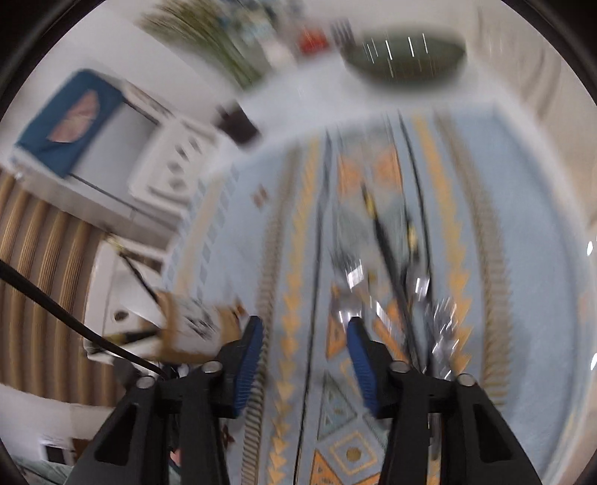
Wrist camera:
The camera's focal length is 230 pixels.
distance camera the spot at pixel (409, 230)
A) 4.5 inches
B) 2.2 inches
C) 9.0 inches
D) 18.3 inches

C

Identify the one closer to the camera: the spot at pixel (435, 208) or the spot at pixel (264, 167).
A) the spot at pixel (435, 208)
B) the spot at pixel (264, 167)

A

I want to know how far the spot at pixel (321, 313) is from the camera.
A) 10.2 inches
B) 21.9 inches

A

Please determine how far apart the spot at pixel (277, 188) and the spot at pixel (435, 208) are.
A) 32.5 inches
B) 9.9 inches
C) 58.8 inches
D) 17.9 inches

B

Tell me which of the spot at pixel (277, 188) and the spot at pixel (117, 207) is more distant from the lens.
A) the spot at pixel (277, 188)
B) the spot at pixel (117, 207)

B

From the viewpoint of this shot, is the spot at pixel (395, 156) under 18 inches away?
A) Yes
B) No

A

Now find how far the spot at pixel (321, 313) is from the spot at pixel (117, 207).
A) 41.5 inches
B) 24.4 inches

A

